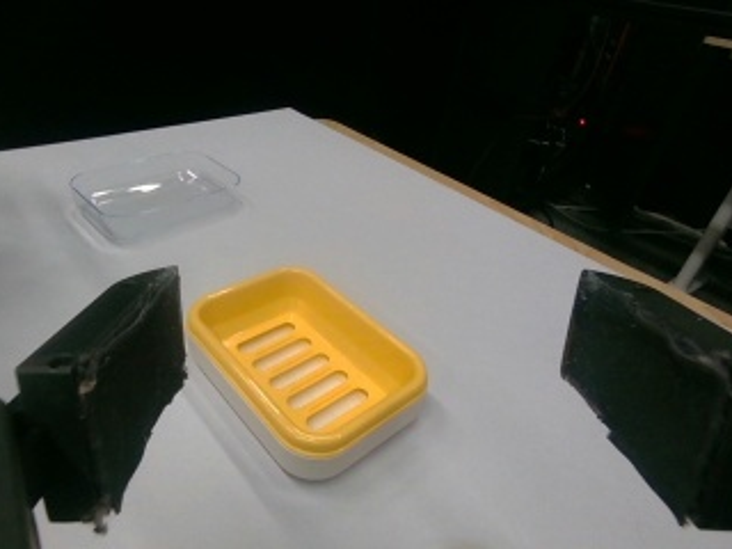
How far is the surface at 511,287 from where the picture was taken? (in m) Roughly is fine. 0.42
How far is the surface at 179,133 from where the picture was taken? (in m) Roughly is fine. 0.60
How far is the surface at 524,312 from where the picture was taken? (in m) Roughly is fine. 0.40
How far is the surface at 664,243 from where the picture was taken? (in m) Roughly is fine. 1.93
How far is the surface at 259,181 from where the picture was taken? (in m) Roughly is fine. 0.52
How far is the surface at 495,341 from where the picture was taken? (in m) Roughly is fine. 0.36
